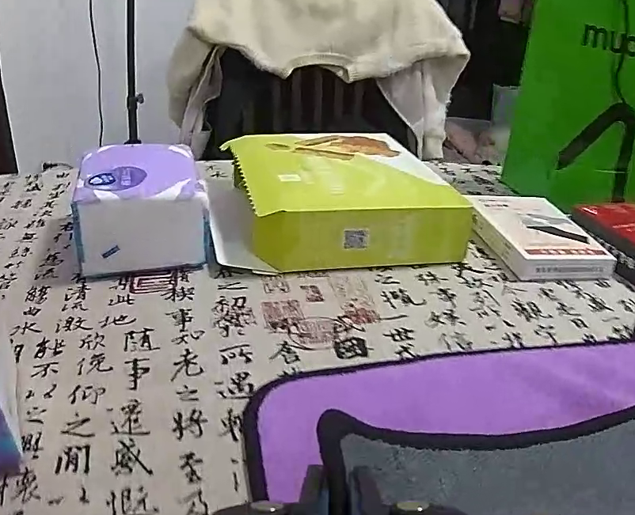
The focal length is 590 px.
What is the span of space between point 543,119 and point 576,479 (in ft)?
1.65

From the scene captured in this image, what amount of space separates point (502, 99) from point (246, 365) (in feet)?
11.97

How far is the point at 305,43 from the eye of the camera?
1.34 m

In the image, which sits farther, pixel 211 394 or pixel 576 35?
pixel 576 35

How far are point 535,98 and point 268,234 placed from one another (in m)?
0.37

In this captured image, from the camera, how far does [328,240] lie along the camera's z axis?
17.58 inches

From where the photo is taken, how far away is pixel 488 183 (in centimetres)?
68.6

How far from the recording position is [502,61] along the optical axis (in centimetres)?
341.1

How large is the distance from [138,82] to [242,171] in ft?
4.40

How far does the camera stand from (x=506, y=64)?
341.5 cm

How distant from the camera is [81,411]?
0.984 ft

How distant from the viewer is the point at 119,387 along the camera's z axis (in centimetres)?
32.2

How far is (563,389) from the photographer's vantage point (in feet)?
1.09

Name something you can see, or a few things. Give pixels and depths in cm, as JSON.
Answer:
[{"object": "table", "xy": [154, 360], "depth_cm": 34.5}]

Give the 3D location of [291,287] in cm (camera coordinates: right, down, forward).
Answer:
(-1.9, 2.2, 43.6)

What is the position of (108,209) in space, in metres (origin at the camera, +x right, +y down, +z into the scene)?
(-0.150, -0.037, 0.406)

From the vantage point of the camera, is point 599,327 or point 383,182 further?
point 383,182
